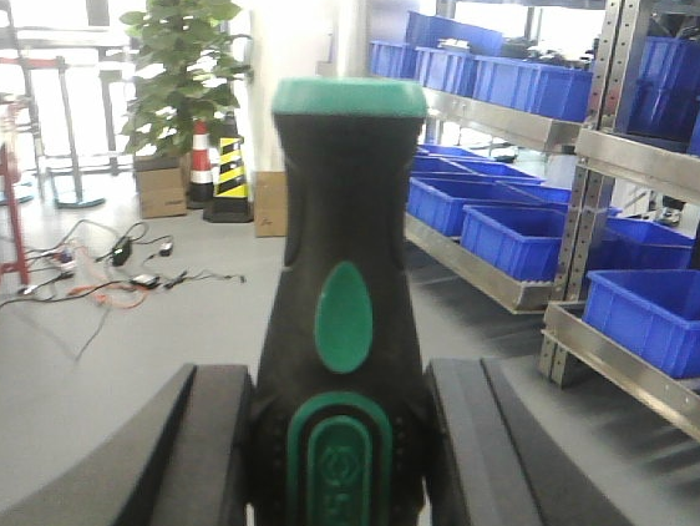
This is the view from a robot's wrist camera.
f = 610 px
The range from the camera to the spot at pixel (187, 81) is 3.57 metres.
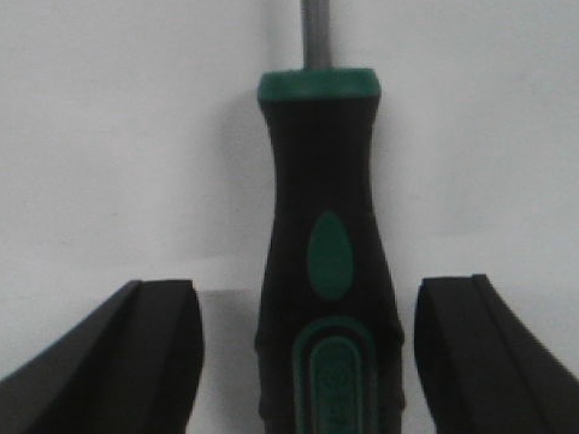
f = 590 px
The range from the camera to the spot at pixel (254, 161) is 0.14 metres.
